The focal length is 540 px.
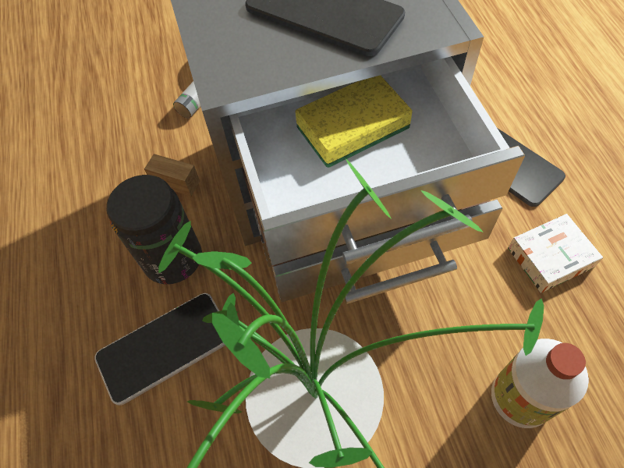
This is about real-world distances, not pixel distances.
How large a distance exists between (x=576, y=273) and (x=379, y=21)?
385 millimetres

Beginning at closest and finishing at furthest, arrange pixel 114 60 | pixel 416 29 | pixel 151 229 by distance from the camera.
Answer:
pixel 416 29 → pixel 151 229 → pixel 114 60

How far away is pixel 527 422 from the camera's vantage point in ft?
1.864

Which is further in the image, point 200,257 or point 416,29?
point 416,29

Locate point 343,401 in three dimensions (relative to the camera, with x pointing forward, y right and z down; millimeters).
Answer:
(502, 29, 154)

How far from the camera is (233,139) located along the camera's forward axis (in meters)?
0.584

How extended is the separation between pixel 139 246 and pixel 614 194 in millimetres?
619

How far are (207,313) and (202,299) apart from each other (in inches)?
0.80

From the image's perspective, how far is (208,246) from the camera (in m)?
0.724

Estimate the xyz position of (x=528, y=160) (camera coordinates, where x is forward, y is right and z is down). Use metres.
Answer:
(0.759, 0.303, -0.103)

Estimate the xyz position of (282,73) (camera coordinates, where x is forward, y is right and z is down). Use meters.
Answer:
(0.517, -0.028, -0.152)

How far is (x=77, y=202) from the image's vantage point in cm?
76.9

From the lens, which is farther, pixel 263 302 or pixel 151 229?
pixel 263 302

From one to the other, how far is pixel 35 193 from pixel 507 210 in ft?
2.173

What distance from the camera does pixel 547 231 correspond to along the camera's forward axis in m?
0.679

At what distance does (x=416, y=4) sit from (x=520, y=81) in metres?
0.361

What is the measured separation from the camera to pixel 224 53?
21.02 inches

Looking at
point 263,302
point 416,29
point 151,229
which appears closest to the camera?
point 416,29

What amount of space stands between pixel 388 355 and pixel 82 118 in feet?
1.937

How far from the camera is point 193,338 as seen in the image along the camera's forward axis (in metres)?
0.651

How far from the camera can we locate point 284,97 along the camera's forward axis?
516 millimetres

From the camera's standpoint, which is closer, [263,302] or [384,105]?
[384,105]

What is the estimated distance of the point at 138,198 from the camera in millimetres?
598
